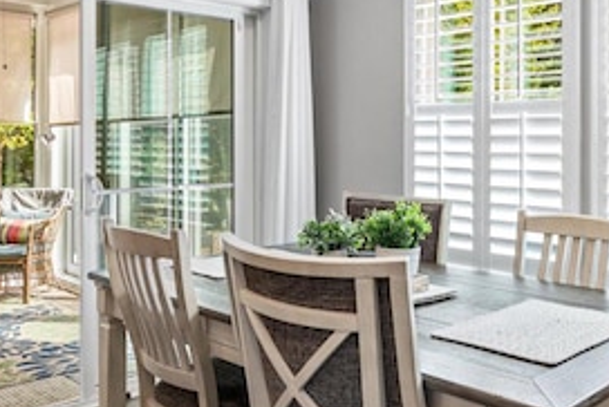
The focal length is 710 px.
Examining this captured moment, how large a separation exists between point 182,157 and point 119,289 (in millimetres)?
1584

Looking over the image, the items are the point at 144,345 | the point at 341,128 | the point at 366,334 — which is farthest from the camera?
the point at 341,128

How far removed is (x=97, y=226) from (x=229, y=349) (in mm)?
1621

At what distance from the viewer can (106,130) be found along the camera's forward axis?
136 inches

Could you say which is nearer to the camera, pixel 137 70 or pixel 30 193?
pixel 137 70

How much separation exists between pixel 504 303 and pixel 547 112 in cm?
114

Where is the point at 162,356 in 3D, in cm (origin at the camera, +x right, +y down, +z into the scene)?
(-42, 45, 224)

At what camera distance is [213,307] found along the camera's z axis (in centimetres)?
212

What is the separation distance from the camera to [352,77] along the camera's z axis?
388cm

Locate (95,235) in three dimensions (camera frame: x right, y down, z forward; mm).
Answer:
(-969, 137, 3446)

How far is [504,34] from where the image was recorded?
308cm

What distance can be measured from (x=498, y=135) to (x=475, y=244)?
52 cm

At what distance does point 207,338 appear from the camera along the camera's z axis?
2.10 m

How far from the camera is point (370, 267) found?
137 cm

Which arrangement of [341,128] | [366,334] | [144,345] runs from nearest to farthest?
1. [366,334]
2. [144,345]
3. [341,128]

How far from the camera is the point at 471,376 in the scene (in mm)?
1515

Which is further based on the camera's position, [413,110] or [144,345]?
[413,110]

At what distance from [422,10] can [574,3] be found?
868 millimetres

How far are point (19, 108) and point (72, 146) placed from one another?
6.41ft

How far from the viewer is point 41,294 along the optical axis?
5.62 meters

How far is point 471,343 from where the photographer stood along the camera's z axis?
171cm

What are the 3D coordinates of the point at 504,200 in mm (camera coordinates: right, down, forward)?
(909, -20, 3149)
